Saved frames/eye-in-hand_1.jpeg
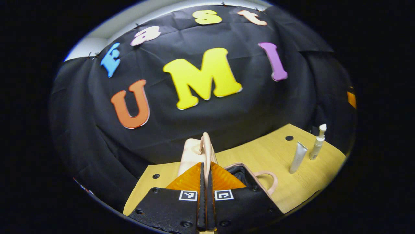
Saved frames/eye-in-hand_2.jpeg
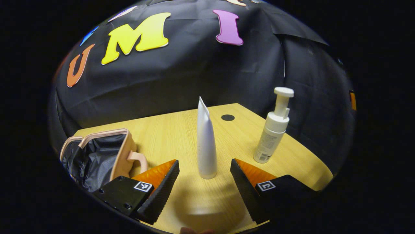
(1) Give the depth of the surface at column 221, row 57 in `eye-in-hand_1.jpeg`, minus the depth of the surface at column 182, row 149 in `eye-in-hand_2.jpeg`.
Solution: 24.0 cm
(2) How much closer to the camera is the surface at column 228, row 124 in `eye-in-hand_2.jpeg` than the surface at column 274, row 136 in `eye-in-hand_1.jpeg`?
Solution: 19.7 cm
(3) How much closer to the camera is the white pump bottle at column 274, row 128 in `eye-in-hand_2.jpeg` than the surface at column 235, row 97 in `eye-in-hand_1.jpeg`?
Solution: 40.0 cm
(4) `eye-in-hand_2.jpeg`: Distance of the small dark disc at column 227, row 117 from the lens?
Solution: Approx. 40.5 cm
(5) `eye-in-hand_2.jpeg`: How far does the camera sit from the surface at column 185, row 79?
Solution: Approx. 41.5 cm
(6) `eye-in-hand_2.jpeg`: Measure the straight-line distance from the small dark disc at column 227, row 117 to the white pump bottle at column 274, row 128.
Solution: Approx. 25.6 cm
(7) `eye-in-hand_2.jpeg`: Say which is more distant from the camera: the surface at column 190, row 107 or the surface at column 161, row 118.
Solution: The surface at column 190, row 107
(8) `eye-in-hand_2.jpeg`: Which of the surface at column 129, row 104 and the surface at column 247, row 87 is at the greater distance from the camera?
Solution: The surface at column 247, row 87
